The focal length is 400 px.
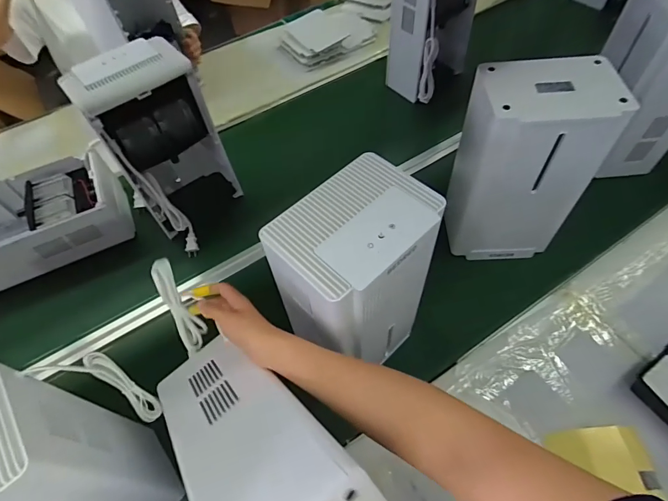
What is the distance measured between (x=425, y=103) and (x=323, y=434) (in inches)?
37.69

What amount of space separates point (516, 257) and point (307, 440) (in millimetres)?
608

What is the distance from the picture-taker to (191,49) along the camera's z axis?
1.129 metres

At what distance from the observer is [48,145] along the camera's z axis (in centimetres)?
116.3

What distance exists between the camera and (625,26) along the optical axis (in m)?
0.779

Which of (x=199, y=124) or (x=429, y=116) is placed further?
(x=429, y=116)

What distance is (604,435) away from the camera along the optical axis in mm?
586

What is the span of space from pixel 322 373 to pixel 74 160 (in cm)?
82.1

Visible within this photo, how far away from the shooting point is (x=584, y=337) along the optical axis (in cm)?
70.2

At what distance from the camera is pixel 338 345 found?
1.725 ft

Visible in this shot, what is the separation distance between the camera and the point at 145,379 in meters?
0.670

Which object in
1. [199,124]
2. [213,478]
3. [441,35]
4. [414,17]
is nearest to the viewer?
[213,478]

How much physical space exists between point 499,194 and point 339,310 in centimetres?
38.4

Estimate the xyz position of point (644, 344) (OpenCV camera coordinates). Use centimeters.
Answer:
(54.4, 16.4, 69.2)

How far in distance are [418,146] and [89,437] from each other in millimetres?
1023

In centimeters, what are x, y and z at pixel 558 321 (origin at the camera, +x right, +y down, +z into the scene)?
(40.7, 12.9, 71.4)

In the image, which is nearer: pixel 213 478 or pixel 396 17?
pixel 213 478

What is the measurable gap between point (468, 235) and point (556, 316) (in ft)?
0.699

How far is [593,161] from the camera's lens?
62.2 cm

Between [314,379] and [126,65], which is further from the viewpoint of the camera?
[126,65]

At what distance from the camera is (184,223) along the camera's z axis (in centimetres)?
86.3

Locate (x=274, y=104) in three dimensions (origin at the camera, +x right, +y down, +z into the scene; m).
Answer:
(-0.172, -0.424, 1.143)

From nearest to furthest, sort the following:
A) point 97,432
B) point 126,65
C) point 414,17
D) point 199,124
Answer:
1. point 97,432
2. point 126,65
3. point 199,124
4. point 414,17
